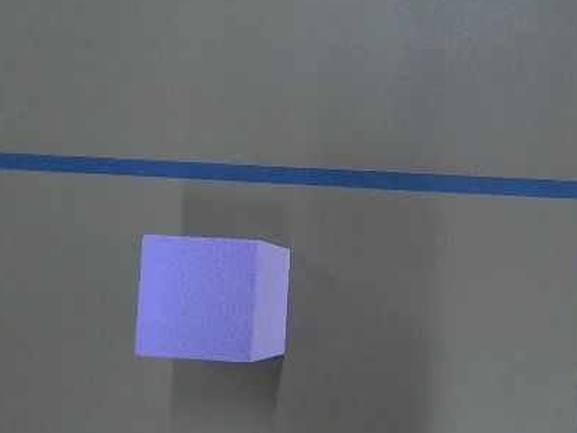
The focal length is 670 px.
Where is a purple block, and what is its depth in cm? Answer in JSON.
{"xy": [209, 299], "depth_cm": 33.0}
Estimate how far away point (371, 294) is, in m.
0.38
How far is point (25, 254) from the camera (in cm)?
40.6
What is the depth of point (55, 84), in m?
0.41
